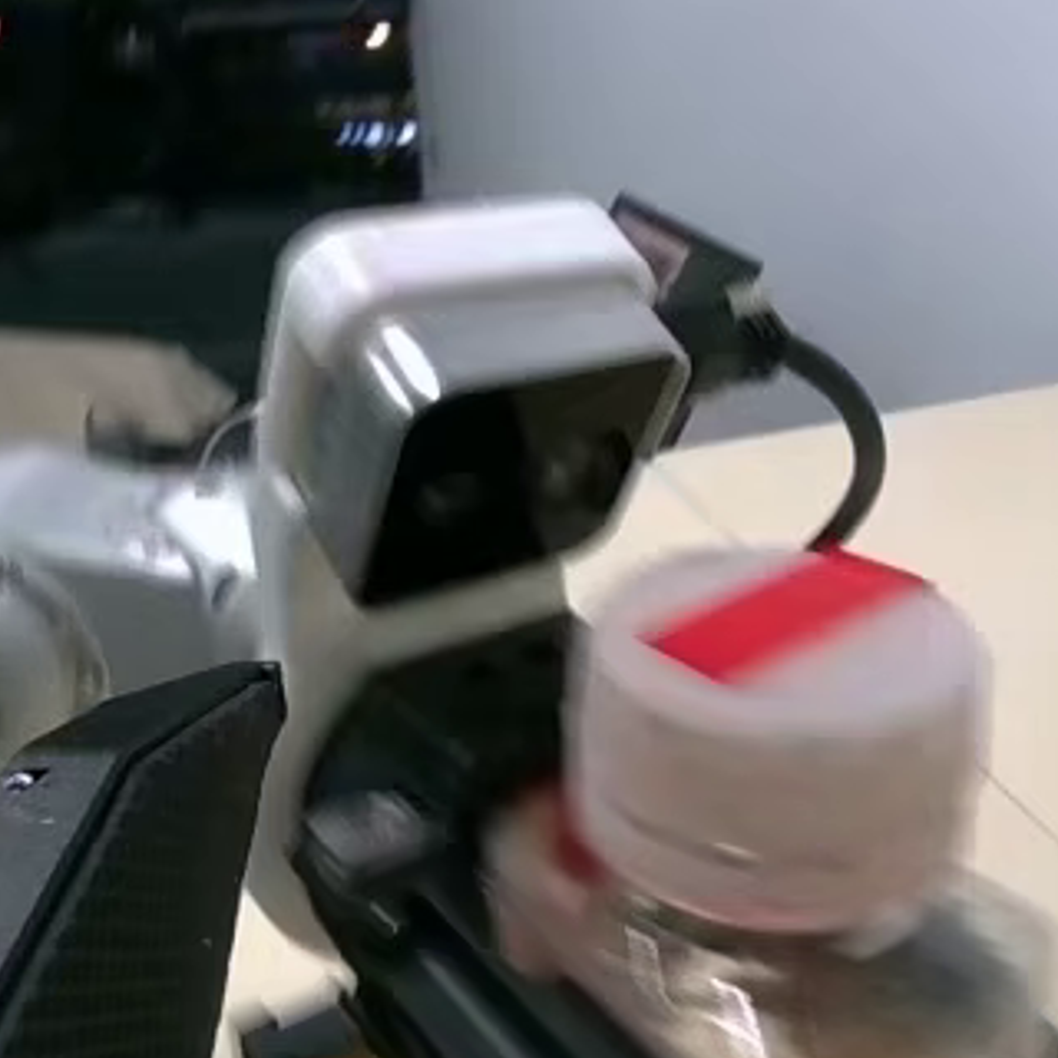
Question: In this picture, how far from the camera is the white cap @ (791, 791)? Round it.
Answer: 10 cm

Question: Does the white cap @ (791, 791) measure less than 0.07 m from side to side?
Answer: Yes

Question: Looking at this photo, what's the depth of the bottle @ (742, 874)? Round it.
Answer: 11 cm

